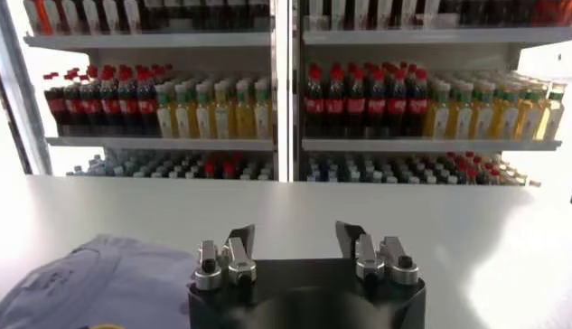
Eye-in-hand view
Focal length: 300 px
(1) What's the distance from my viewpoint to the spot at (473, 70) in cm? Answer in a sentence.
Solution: The estimated depth of the spot at (473, 70) from the camera is 126.1 cm.
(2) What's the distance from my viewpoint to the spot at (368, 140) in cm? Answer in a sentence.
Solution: The estimated depth of the spot at (368, 140) from the camera is 104.2 cm.
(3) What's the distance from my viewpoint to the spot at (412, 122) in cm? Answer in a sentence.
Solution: The estimated depth of the spot at (412, 122) from the camera is 104.0 cm.
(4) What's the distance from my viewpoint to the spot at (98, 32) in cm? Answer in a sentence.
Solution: The estimated depth of the spot at (98, 32) from the camera is 106.0 cm.
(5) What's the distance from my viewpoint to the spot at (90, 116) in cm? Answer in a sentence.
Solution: The estimated depth of the spot at (90, 116) from the camera is 113.0 cm.
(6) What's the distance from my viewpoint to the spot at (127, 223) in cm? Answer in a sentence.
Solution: The estimated depth of the spot at (127, 223) from the camera is 43.7 cm.
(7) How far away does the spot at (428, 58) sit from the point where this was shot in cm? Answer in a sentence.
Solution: The depth of the spot at (428, 58) is 127.1 cm.
